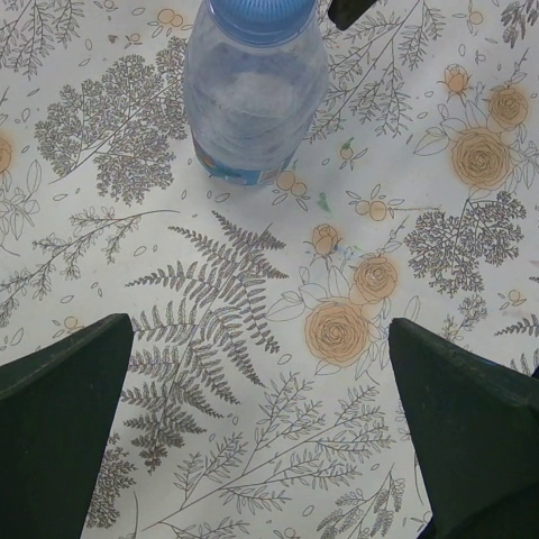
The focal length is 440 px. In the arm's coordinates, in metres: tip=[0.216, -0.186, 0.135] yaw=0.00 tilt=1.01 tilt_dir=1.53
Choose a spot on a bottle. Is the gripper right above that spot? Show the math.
Bottle: pixel (255, 62)
Spot straight below the gripper: (247, 329)
Offset right in the image ≈ -0.003 m
Offset up in the image ≈ 0.080 m
Image right, in the arm's axes = (cos(yaw), sin(yaw)) = (cos(0.00), sin(0.00)) = (1.000, 0.000)
Image up, in the arm's axes = (-sin(yaw), cos(yaw)) = (0.000, 1.000)
Move = offset right × image right + offset up × image up = -0.003 × (1.000, 0.000) + 0.080 × (0.000, 1.000) = (-0.003, 0.080) m
Goal = tip + move = (0.216, -0.186) + (-0.003, 0.080) = (0.213, -0.106) m
Length of the move = √((-0.003)² + 0.080²) = 0.080 m
Lined up (within 0.02 m)? 0.080 ≥ 0.02, so no
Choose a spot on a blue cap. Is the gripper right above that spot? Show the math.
Blue cap: pixel (263, 23)
Spot straight below the gripper: (247, 329)
Offset right in the image ≈ -0.002 m
Offset up in the image ≈ 0.081 m
Image right, in the arm's axes = (cos(yaw), sin(yaw)) = (cos(0.00), sin(0.00)) = (1.000, 0.000)
Image up, in the arm's axes = (-sin(yaw), cos(yaw)) = (0.000, 1.000)
Move = offset right × image right + offset up × image up = -0.002 × (1.000, 0.000) + 0.081 × (0.000, 1.000) = (-0.002, 0.081) m
Goal = tip + move = (0.216, -0.186) + (-0.002, 0.081) = (0.214, -0.105) m
Length of the move = √((-0.002)² + 0.081²) = 0.081 m
Lined up (within 0.02 m)? 0.081 ≥ 0.02, so no
